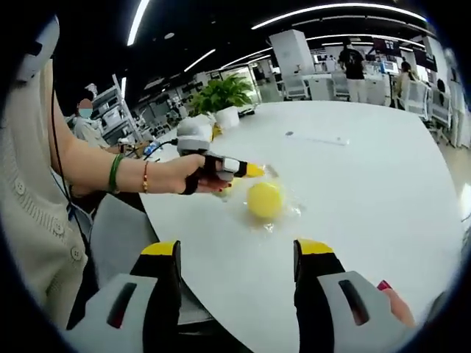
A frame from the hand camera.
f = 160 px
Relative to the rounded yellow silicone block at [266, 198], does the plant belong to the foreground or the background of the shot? the background
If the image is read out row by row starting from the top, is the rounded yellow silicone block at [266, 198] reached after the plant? yes
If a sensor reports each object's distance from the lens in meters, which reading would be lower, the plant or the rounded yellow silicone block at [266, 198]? the rounded yellow silicone block
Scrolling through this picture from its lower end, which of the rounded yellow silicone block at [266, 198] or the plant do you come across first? the rounded yellow silicone block
